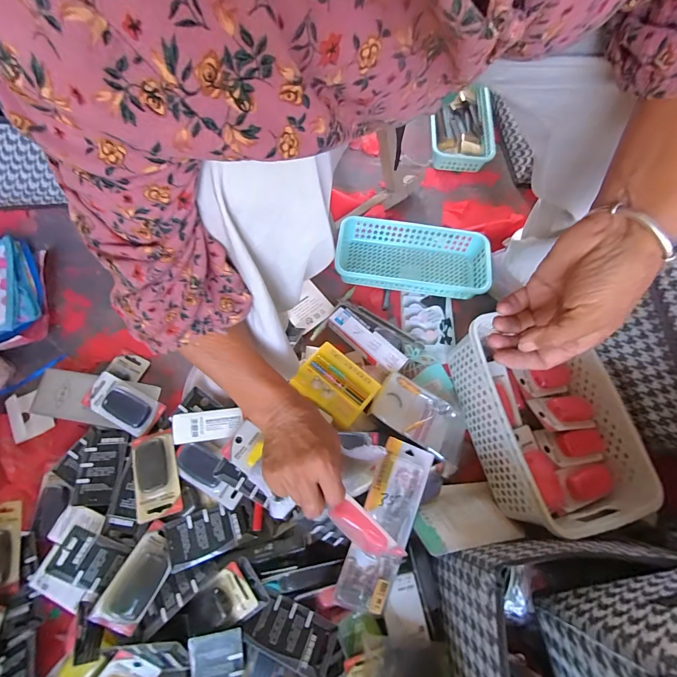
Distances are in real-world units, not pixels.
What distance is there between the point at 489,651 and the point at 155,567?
1.241ft

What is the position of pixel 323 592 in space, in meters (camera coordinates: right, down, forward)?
(-0.019, 0.321, 0.430)

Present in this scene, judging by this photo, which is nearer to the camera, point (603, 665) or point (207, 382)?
point (603, 665)

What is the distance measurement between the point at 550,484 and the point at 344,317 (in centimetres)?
37.9

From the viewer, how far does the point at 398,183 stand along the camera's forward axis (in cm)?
71.7

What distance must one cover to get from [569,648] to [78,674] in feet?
1.786

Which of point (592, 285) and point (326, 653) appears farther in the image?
point (326, 653)

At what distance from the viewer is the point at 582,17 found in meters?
0.219

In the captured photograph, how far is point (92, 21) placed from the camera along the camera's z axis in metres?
0.118

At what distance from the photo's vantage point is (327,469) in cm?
31.2

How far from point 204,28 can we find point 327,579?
1.717ft

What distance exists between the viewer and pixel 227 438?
485 millimetres

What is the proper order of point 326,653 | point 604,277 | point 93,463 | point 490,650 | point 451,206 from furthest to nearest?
1. point 451,206
2. point 93,463
3. point 326,653
4. point 490,650
5. point 604,277

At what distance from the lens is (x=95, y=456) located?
1.552 ft

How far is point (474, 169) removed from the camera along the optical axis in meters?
0.776

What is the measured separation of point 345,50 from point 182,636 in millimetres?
572

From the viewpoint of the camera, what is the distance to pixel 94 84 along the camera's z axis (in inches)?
5.02

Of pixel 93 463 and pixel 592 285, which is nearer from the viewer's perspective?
pixel 592 285

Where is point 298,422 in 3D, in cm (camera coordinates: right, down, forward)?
(-4.0, 8.4, 33.9)

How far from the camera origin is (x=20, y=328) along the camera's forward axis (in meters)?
0.529

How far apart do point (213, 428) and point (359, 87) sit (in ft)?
1.398

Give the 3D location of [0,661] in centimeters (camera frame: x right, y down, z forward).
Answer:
(-40.9, 39.3, 39.5)

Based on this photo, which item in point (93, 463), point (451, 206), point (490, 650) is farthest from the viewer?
point (451, 206)
